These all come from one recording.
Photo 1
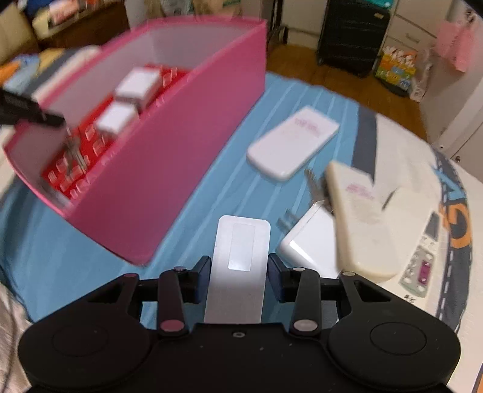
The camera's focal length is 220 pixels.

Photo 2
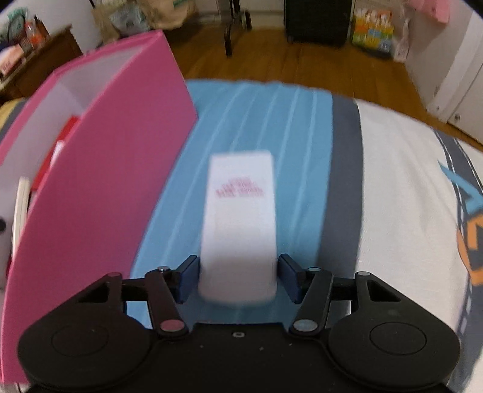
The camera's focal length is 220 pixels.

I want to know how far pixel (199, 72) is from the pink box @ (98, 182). About 107.3 centimeters
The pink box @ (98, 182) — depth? About 13.8 centimeters
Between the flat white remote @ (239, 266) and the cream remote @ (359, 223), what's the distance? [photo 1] About 10.4 centimeters
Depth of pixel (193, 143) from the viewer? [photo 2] About 24.7 centimeters
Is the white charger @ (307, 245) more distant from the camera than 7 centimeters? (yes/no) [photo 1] Yes
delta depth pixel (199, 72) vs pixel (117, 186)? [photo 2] About 85.1 centimeters
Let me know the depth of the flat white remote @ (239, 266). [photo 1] About 12.7 centimeters
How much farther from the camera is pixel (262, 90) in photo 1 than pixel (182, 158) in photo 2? 5.7 centimeters
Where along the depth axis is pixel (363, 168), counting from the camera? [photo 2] About 20.9 centimeters
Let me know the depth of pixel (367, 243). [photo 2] About 17.4 centimeters
